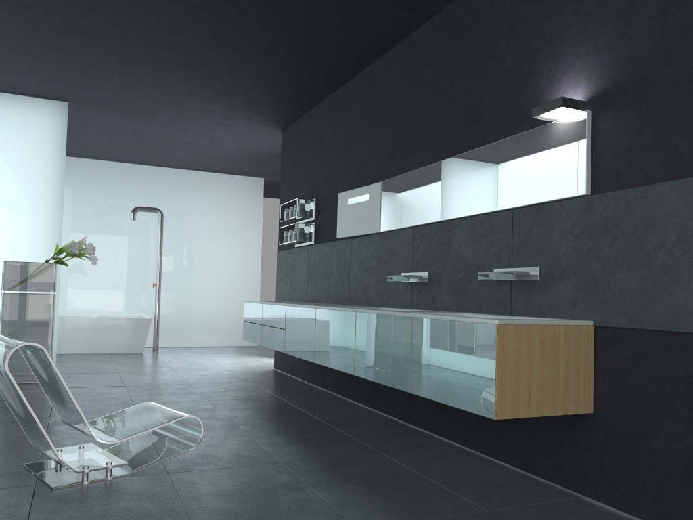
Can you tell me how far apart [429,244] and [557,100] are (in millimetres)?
1927

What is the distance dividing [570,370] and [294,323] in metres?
3.45

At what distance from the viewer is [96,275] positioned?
12007 mm

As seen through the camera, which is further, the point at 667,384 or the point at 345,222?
the point at 345,222

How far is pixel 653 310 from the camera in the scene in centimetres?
328

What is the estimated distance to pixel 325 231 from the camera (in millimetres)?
7739

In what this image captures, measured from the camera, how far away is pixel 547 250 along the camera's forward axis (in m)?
4.04

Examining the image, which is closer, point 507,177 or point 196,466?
point 196,466

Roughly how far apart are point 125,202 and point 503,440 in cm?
1005

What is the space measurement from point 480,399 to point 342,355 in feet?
6.46

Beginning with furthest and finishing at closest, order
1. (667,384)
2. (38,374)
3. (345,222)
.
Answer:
(345,222) → (38,374) → (667,384)

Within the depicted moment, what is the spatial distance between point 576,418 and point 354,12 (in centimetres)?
397

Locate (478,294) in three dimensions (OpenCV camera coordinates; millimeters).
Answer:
(1035, 171, 4717)

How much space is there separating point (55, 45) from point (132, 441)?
448 centimetres

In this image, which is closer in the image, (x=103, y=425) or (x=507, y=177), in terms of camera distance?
(x=103, y=425)

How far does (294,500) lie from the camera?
3.48 m

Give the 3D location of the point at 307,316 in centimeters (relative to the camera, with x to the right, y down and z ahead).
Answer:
(-40, 44, 611)

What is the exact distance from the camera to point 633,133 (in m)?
3.47

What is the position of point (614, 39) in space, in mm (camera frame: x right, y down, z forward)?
(1618, -1411, 3627)

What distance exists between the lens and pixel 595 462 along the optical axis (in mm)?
3620

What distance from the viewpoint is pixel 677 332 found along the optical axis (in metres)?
3.16

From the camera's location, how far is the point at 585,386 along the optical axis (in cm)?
362

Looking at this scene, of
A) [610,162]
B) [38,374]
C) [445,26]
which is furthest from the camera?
[445,26]
